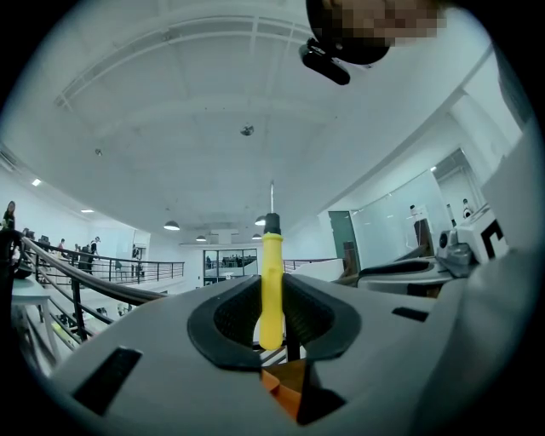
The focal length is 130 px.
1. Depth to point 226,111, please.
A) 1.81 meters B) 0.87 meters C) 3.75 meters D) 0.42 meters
A
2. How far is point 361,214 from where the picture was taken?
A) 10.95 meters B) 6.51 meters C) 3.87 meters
C
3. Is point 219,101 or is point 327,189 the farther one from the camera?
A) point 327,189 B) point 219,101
A
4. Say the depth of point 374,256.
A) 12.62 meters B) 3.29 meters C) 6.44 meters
B
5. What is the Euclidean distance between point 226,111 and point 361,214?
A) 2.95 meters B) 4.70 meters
B
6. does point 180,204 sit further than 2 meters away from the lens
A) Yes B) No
A
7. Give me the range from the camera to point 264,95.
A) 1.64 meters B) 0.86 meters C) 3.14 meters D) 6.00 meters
A
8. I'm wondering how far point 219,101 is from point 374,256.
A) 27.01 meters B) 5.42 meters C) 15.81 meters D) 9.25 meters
B
